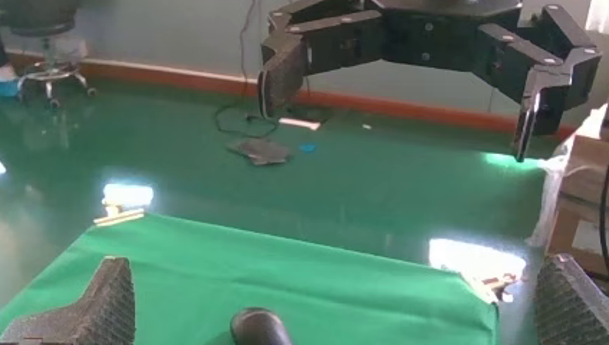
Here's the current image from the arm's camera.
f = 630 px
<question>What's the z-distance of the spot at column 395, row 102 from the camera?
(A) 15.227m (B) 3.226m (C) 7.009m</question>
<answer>B</answer>
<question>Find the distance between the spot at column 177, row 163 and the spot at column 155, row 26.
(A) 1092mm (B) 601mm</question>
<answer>A</answer>
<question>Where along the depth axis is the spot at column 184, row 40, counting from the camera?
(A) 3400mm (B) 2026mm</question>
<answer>A</answer>
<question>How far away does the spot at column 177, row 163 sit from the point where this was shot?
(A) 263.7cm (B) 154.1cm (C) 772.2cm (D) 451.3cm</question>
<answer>A</answer>
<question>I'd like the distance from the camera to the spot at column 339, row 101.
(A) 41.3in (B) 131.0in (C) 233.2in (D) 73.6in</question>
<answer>B</answer>
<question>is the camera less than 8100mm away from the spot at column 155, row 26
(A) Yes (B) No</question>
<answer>A</answer>
